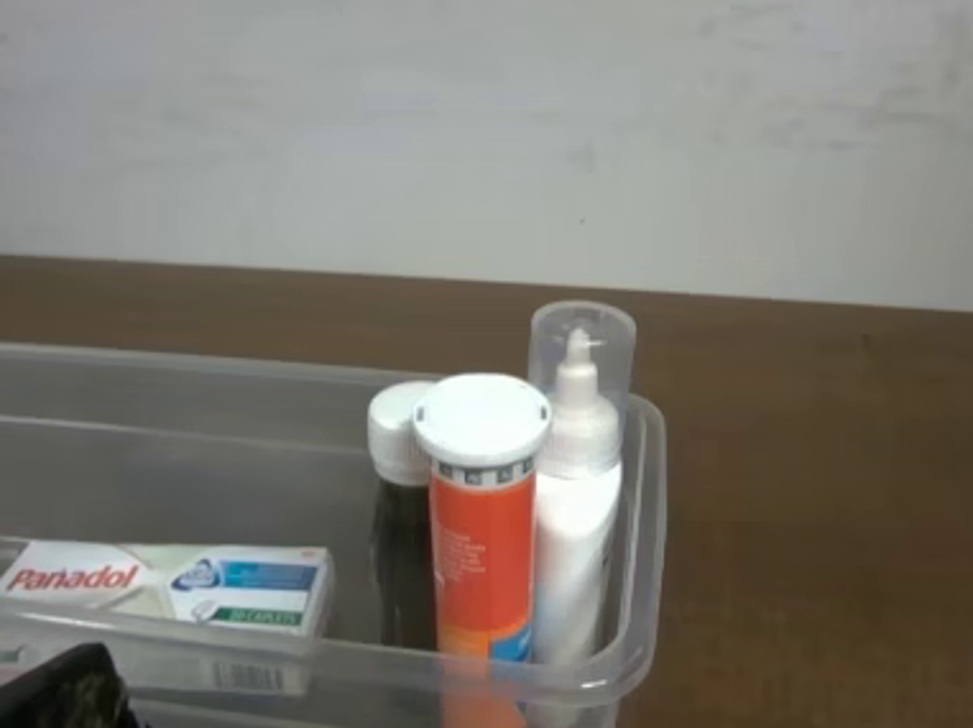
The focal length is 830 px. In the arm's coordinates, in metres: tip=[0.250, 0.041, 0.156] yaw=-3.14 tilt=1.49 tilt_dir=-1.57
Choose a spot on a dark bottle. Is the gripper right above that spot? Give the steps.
Dark bottle: pixel (404, 570)
Going straight down, the gripper lands: below the picture
Gap right in the picture ~ -0.037 m
Gap up in the picture ~ 0.131 m
Picture right, in the arm's axes = (cos(yaw), sin(yaw)) = (cos(-3.14), sin(-3.14)) = (-1.000, -0.002)
Picture up, in the arm's axes = (-sin(yaw), cos(yaw)) = (0.002, -1.000)
Move = gap right * picture right + gap up * picture up = -0.037 * (-1.000, -0.002) + 0.131 * (0.002, -1.000) = (0.037, -0.131) m
Goal = tip + move = (0.250, 0.041) + (0.037, -0.131) = (0.287, -0.090) m
Distance to move = sqrt(0.037**2 + (-0.131)**2) = 0.136 m
Lined up (within 0.02 m)? 0.136 >= 0.02, so no
